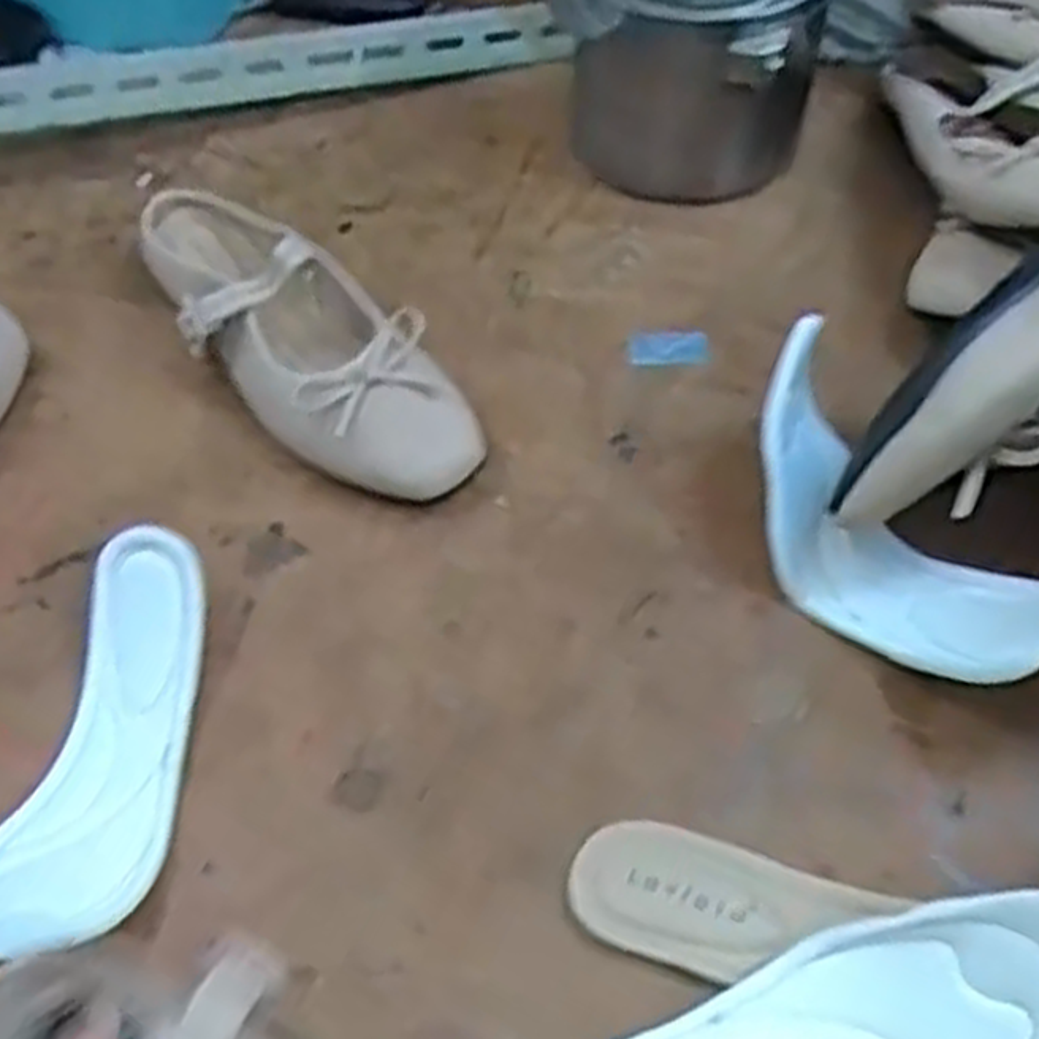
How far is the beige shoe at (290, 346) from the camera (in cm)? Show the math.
Edge pixels: (138, 226), (484, 459)
True size across the line of sight ≈ 21.2 cm
Size in pixels = √((484 − 138)² + (459 − 226)²) = 417 px
Focal length ≈ 1230 px
Distance = focal length × true size ÷ size in pixels = 1230 × 21.2 ÷ 417 = 62.5 cm
